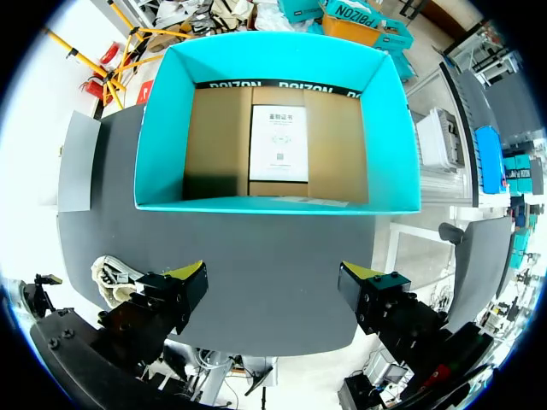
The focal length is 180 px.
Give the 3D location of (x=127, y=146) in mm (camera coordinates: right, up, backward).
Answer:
(-388, 149, -343)

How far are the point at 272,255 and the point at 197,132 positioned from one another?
0.30 metres

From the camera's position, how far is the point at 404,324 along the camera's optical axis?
4.3 centimetres

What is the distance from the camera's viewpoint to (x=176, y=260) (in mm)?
350

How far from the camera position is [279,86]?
1.102ft

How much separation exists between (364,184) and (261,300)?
333mm

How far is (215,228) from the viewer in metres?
0.35

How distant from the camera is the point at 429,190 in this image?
1.696ft

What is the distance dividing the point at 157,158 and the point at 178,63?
0.19 m

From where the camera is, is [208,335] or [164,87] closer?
[164,87]

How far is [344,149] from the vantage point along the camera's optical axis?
347mm

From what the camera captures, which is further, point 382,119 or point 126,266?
point 126,266

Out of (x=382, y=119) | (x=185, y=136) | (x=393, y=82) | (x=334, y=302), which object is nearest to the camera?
(x=393, y=82)

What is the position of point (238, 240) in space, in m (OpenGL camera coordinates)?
(-0.073, -0.075, -0.351)

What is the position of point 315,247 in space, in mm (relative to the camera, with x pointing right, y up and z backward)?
(84, -90, -354)

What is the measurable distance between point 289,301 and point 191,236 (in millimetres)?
253

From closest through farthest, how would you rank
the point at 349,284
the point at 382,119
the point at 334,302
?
1. the point at 349,284
2. the point at 382,119
3. the point at 334,302

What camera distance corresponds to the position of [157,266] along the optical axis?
349 mm

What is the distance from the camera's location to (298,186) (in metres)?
0.35

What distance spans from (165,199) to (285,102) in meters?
0.30

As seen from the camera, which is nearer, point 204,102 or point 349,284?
point 349,284

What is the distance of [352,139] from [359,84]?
0.421 feet

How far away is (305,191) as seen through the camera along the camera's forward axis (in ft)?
1.14
